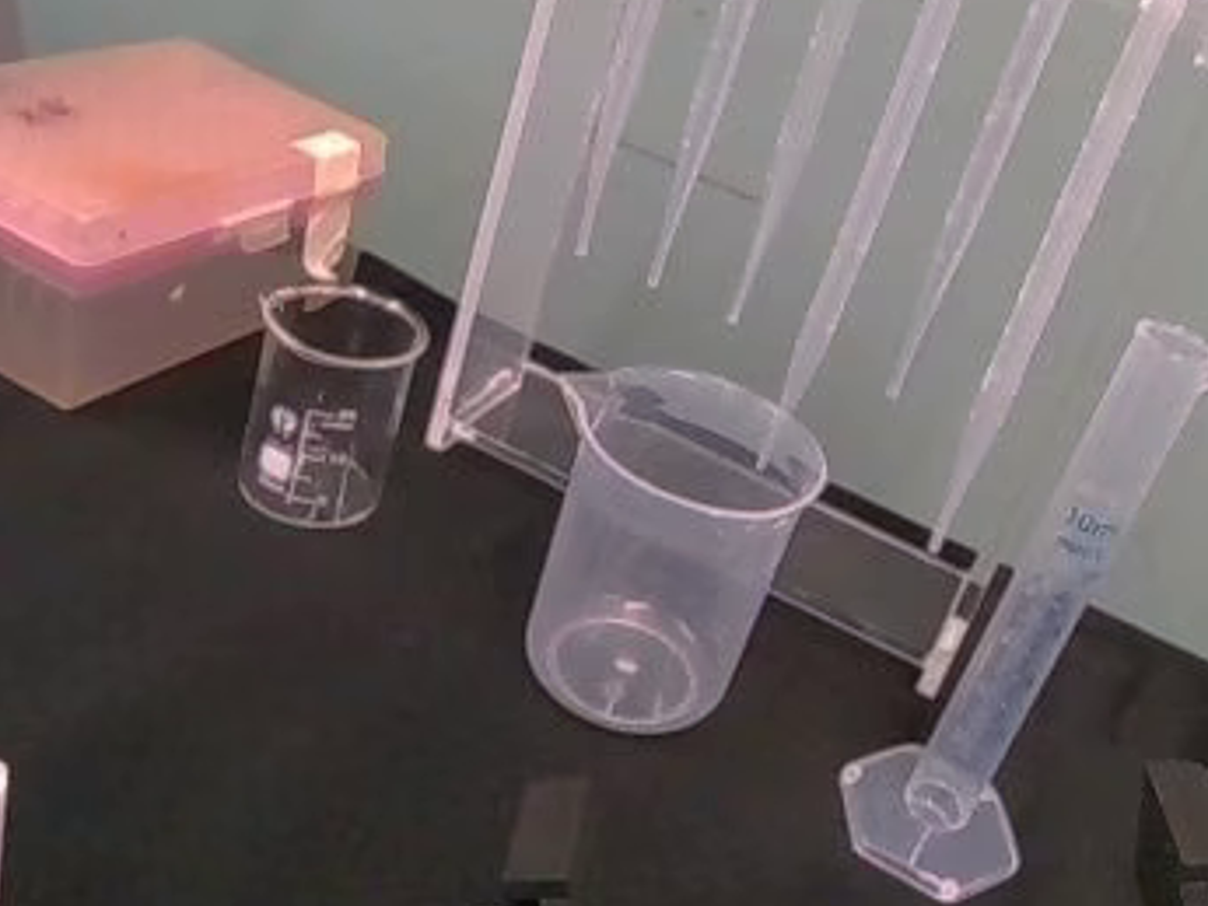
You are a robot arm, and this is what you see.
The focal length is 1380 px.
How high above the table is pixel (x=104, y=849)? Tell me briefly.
Measured up from the table, pixel (x=104, y=849) is at 0.0 cm.
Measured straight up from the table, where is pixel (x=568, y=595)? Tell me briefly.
Pixel (x=568, y=595) is 2.8 cm above the table.
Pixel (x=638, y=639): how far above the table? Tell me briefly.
Pixel (x=638, y=639) is 2.7 cm above the table.
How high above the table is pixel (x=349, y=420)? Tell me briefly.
Measured up from the table, pixel (x=349, y=420) is at 3.2 cm.
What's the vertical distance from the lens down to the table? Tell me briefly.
The camera is 22.2 cm above the table.
